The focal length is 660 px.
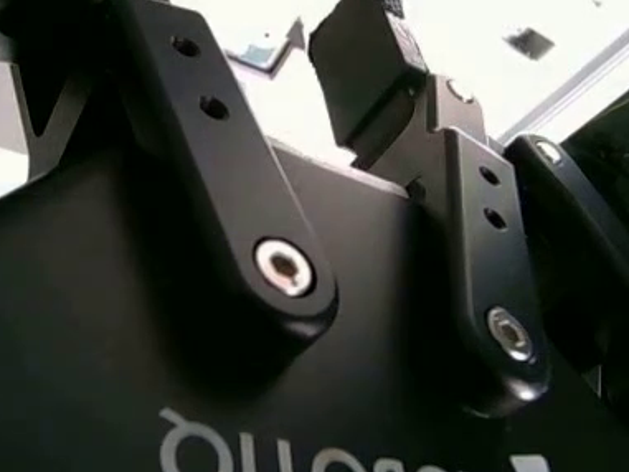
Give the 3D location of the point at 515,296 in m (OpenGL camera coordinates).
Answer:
(0.027, -0.008, -0.093)

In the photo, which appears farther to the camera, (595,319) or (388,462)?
(595,319)

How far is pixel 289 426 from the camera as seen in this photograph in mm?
70

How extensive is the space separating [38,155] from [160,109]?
5.1cm

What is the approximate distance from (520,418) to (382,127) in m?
0.07

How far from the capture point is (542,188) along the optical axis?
0.13 m

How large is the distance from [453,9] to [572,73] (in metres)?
0.05

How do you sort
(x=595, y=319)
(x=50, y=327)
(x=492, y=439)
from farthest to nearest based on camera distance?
(x=595, y=319), (x=492, y=439), (x=50, y=327)

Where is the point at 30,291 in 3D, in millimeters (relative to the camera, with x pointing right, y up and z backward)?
(-29, -6, -64)

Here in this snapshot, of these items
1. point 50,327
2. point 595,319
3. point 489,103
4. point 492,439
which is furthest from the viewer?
point 489,103

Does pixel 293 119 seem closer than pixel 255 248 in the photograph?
No

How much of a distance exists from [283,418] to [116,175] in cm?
3.5

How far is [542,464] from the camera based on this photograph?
0.09 metres

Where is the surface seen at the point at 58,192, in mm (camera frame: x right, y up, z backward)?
(-30, 5, -74)

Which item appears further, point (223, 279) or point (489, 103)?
point (489, 103)

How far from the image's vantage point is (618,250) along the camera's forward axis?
0.12m

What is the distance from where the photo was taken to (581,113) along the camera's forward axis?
229mm

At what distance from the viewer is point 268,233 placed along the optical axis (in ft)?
0.24

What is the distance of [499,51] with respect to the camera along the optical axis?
21.3 centimetres

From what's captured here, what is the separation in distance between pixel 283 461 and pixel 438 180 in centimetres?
5.8

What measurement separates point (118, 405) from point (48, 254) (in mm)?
18

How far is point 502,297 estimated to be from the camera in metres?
0.09

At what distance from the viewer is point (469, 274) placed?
0.295ft
